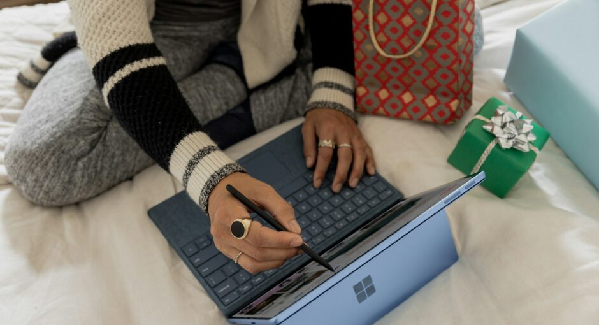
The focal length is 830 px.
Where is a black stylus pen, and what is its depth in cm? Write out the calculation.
Location: (276, 225)
Edge pixels: (227, 185), (334, 271)
Apparent size = √((334 − 227)² + (271 − 185)²) = 137 px
Real size ≈ 13.6 cm
Distance from the camera = focal length × real size ÷ apparent size = 830 × 13.6 ÷ 137 = 82.4 cm
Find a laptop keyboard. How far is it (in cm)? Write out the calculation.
Location: (315, 227)
Edge pixels: (204, 279), (385, 183)
Apparent size = √((385 − 204)² + (279 − 183)²) = 205 px
Real size ≈ 23.9 cm
Distance from the camera = focal length × real size ÷ apparent size = 830 × 23.9 ÷ 205 = 96.8 cm
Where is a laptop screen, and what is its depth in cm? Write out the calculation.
Location: (345, 252)
Edge pixels: (232, 317), (471, 175)
Apparent size = √((471 − 232)² + (317 − 175)²) = 278 px
Real size ≈ 28.8 cm
Distance from the camera = focal length × real size ÷ apparent size = 830 × 28.8 ÷ 278 = 86.0 cm
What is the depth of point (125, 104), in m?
0.924
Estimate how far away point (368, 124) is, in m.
1.090
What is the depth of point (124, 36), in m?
0.930
